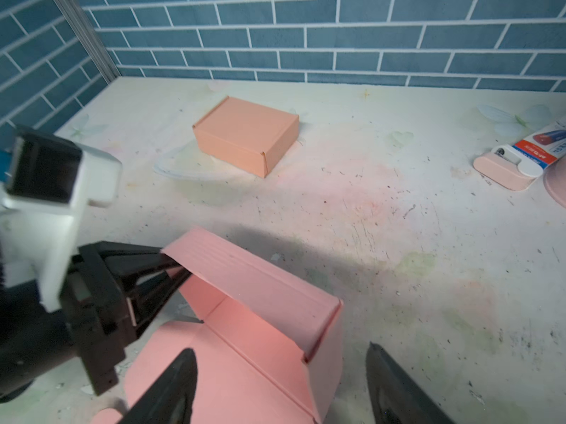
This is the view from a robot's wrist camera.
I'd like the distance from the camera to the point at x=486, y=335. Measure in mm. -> 238 millimeters.
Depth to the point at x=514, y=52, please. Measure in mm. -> 447 millimeters.
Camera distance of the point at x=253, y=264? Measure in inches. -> 6.9 inches.
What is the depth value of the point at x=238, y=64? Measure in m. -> 0.599 meters.
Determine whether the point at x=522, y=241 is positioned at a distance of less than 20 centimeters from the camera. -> No.
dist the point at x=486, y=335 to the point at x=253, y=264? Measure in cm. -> 24.5 centimeters.
